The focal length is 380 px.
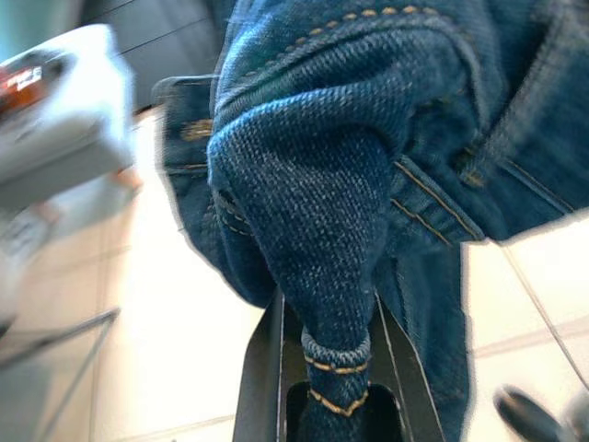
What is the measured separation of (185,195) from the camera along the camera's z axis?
0.394 feet

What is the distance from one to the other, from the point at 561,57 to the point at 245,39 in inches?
2.65

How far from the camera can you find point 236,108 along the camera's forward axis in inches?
2.96

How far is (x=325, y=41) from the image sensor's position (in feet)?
0.220

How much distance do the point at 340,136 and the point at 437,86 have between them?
23mm

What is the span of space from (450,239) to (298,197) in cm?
5.5

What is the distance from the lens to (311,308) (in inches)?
2.51

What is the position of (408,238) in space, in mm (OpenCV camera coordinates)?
(29, 5, 97)

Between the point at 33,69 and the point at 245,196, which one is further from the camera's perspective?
the point at 33,69

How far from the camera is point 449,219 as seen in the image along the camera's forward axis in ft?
0.315

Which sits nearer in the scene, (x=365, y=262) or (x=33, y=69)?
(x=365, y=262)

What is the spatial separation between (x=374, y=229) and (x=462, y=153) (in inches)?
1.53

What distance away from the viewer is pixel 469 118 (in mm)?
82

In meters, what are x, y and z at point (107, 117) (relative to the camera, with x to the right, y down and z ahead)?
(-0.532, -0.288, 1.047)

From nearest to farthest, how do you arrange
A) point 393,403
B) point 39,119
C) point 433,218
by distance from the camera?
point 393,403 < point 433,218 < point 39,119

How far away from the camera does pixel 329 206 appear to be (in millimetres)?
63

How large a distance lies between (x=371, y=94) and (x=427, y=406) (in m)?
0.053

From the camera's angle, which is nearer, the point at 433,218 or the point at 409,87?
the point at 409,87

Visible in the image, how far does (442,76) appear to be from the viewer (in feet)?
0.228

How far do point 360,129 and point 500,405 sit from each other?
0.892m

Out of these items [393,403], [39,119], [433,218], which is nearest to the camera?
[393,403]

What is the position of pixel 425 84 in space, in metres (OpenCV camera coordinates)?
(0.023, -0.024, 0.067)

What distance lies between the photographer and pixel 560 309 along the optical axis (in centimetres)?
81.8
